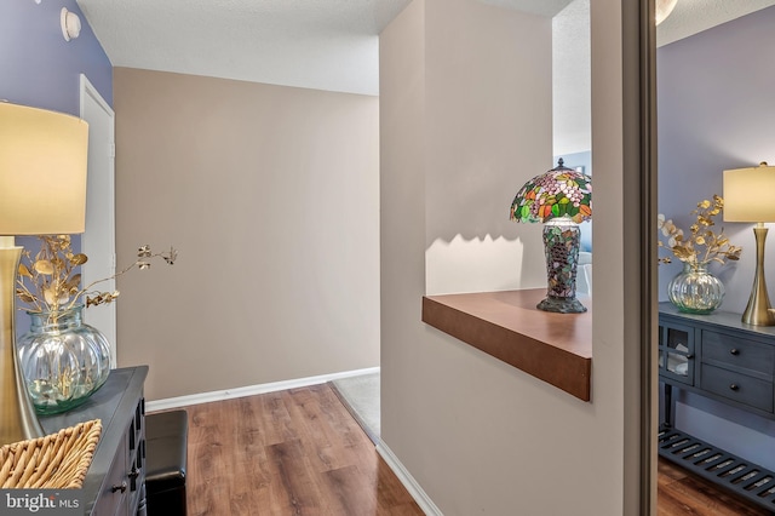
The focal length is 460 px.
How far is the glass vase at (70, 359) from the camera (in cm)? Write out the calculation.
Edges: (62, 310), (62, 412)
Actual span: about 26.5 cm
Apparent span = 412 - 310 = 102 px
Distance = focal length * actual span / apparent span = 460 * 26.5 / 102 = 119.5 cm
